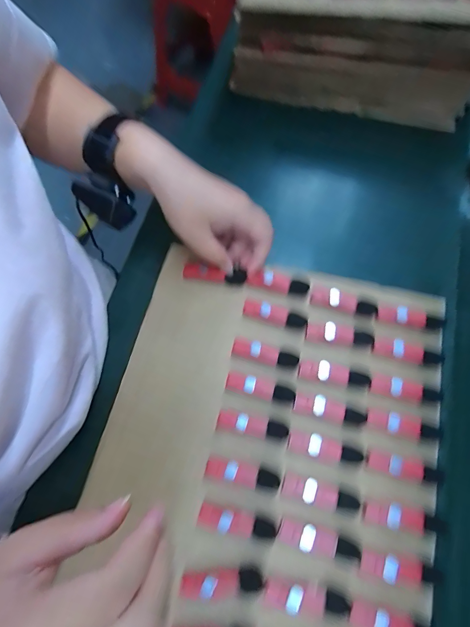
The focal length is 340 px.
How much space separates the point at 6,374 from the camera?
0.211 meters

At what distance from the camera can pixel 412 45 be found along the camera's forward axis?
36.9 centimetres

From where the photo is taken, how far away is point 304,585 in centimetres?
26.5

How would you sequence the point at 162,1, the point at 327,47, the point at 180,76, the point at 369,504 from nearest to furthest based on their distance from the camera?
the point at 369,504
the point at 327,47
the point at 162,1
the point at 180,76

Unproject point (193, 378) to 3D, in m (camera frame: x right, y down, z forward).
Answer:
(-0.040, 0.063, 0.328)

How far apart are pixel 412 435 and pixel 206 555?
0.660 feet

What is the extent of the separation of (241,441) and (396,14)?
1.474 ft

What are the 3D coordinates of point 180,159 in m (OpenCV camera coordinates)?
(-0.050, -0.141, 0.314)

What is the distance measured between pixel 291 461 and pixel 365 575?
0.323ft

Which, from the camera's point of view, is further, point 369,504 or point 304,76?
point 304,76

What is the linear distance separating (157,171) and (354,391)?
27.1 cm

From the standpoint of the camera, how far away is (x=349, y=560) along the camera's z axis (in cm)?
27.0

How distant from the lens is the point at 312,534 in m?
0.272

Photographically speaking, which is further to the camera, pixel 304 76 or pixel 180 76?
pixel 180 76

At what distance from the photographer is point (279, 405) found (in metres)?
0.314

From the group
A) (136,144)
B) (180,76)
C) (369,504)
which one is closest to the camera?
(369,504)

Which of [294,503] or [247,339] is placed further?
[247,339]

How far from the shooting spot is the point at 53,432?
282 mm

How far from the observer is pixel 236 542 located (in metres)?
0.277

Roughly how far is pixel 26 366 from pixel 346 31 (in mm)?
455

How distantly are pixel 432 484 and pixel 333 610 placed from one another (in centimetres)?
12.7

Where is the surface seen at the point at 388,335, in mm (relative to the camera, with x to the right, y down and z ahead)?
(150, 22, 333)

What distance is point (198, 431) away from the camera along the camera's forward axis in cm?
31.0
